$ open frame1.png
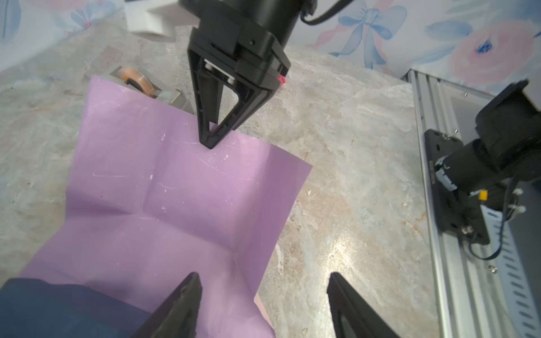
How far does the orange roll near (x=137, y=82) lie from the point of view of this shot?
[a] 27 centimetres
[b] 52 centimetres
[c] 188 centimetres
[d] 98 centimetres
[a] 27 centimetres

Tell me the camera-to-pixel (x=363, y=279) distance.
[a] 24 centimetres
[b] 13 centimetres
[a] 24 centimetres

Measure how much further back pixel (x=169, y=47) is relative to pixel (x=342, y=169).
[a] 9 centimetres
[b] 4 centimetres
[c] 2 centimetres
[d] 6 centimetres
[a] 9 centimetres

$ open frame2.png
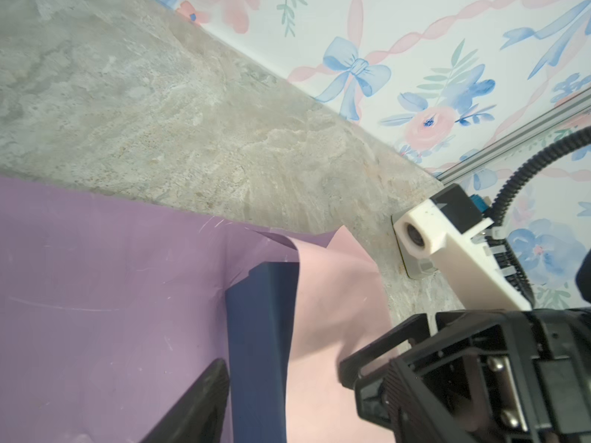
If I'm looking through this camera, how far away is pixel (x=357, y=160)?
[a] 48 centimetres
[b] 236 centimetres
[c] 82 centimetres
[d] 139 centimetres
[a] 48 centimetres

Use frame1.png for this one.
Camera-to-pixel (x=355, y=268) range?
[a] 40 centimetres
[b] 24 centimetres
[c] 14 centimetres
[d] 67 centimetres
[b] 24 centimetres

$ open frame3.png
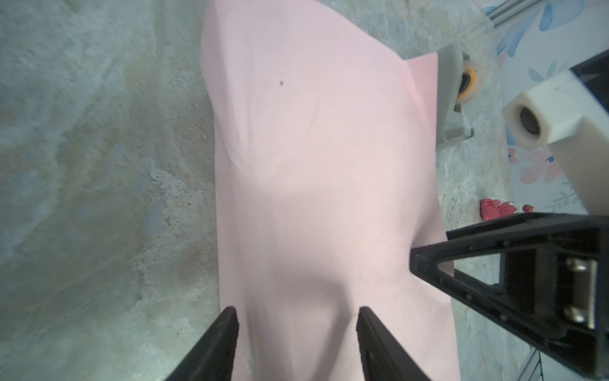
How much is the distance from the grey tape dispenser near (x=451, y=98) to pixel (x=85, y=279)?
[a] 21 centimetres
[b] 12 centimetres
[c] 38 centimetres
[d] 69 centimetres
[c] 38 centimetres

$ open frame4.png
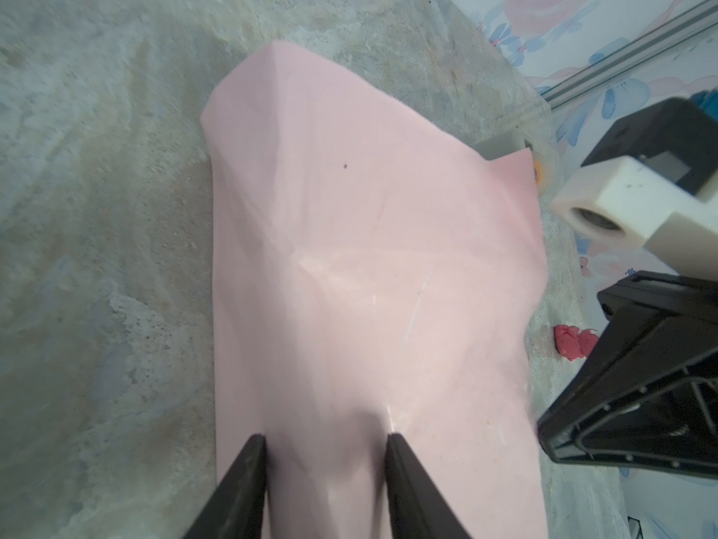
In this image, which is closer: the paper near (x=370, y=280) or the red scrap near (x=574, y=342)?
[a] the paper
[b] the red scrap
[a] the paper

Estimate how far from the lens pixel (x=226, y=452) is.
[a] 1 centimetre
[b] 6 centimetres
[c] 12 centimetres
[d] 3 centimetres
[c] 12 centimetres

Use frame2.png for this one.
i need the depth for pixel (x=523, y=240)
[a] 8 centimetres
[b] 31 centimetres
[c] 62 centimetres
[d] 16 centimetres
[c] 62 centimetres

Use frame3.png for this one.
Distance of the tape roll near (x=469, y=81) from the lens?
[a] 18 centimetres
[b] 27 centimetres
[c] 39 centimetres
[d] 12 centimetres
[b] 27 centimetres

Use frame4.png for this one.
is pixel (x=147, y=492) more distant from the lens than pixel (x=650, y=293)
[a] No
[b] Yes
[a] No

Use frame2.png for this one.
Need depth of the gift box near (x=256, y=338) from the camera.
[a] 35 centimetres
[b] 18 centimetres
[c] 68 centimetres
[b] 18 centimetres

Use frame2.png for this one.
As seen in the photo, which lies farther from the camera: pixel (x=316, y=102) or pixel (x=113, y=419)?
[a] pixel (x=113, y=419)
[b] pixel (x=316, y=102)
[b] pixel (x=316, y=102)

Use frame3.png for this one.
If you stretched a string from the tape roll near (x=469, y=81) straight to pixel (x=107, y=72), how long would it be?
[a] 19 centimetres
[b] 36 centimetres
[b] 36 centimetres

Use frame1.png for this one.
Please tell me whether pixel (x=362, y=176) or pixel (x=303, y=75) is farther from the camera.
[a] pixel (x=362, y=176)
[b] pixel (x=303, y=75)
[b] pixel (x=303, y=75)

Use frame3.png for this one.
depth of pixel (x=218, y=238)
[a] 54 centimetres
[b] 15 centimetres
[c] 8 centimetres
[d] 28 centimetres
[b] 15 centimetres

